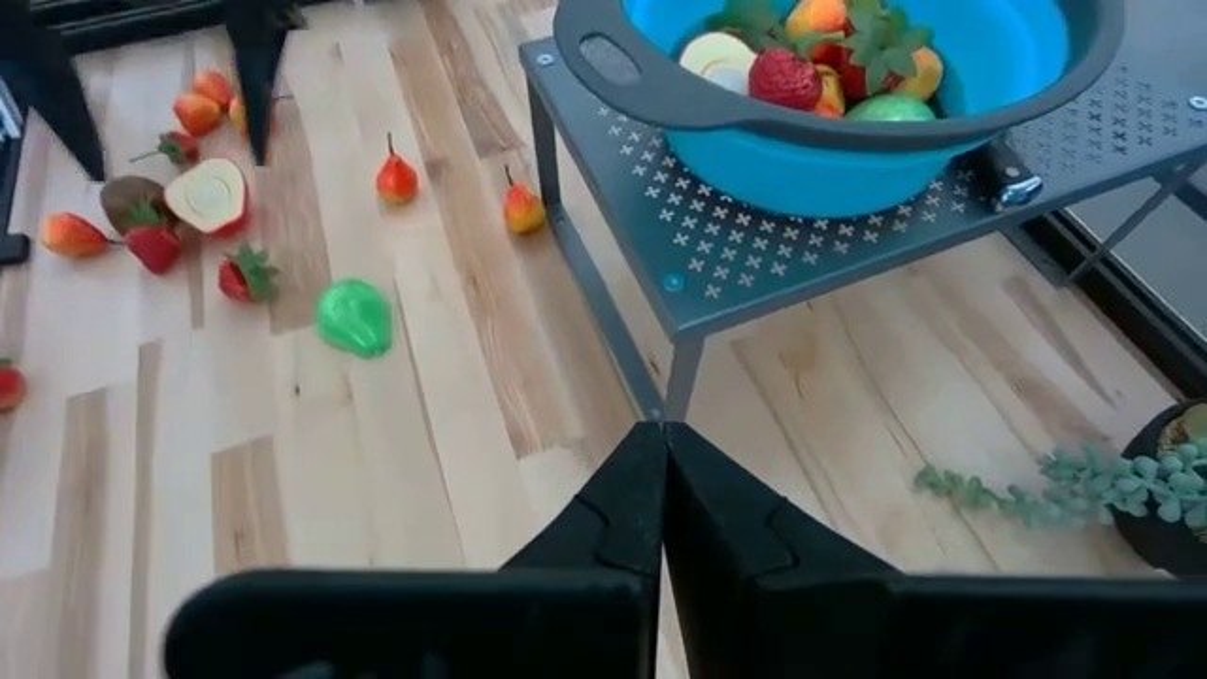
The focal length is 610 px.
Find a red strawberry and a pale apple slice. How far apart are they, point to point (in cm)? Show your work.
Red strawberry: pixel (785, 78), depth: about 25.8 cm
Pale apple slice: pixel (208, 198), depth: about 45.1 cm
Difference across the image: about 37.1 cm
Depth difference = 45.1 - 25.8 = 19.3 cm
Straight-line distance = sqrt(difference across the image^2 + depth difference^2) = sqrt(37.1^2 + 19.3^2) = 41.8 cm
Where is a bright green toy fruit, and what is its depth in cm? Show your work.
Position in the image: (353, 308)
Edge pixels: (354, 280), (354, 353)
Size in the image = 353 - 280 = 73 px
Real size: about 4.9 cm
Depth = focal length * real size / size in the image = 610 * 4.9 / 73 = 40.9 cm
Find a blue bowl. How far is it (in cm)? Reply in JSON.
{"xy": [811, 166], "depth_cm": 22.8}
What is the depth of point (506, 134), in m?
0.52
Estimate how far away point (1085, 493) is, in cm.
31.8
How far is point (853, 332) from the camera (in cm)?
41.1
